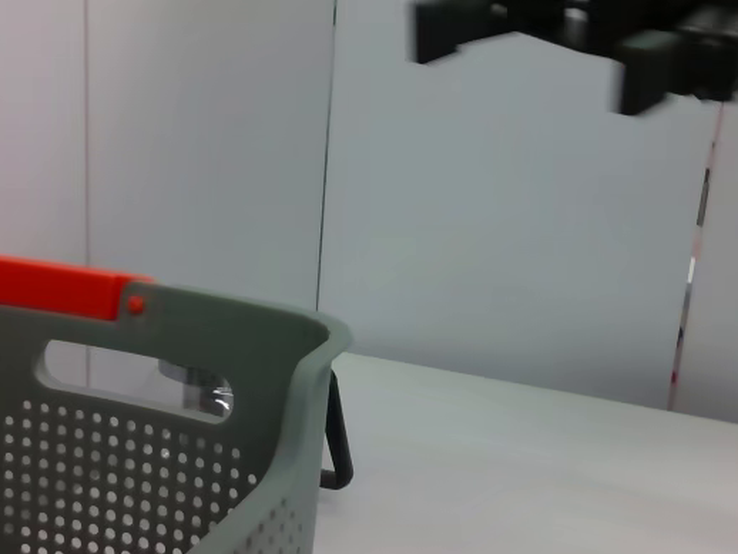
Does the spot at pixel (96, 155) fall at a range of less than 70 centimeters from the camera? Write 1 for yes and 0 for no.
1

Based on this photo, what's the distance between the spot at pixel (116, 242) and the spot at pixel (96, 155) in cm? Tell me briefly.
Estimated: 6.7 centimeters.

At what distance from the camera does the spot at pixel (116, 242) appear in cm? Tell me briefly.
About 62.2 centimeters.

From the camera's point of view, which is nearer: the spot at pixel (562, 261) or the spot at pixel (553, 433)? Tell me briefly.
The spot at pixel (553, 433) is closest.

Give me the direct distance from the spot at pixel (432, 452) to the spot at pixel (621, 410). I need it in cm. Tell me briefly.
My estimate is 23.3 centimeters.

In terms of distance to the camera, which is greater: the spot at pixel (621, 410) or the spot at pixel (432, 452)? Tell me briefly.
The spot at pixel (621, 410), by depth.

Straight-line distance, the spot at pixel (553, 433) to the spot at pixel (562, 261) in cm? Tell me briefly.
About 20.9 centimeters apart.

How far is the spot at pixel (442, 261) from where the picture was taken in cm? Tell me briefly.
Somewhere near 94.6 centimeters.

